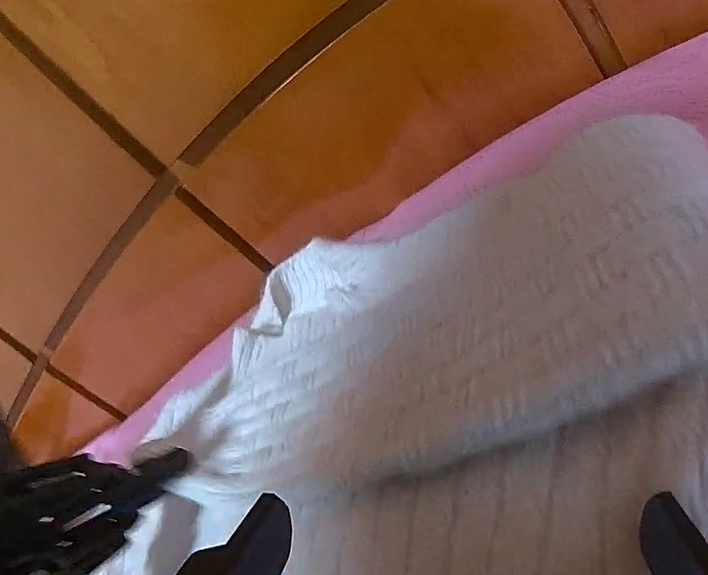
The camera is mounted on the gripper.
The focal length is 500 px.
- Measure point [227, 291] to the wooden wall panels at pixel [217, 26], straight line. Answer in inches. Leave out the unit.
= 11.4
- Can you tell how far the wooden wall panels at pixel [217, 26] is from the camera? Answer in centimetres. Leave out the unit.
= 37.8
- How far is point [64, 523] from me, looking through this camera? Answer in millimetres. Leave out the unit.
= 224
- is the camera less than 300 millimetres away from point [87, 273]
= no
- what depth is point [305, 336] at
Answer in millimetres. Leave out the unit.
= 324
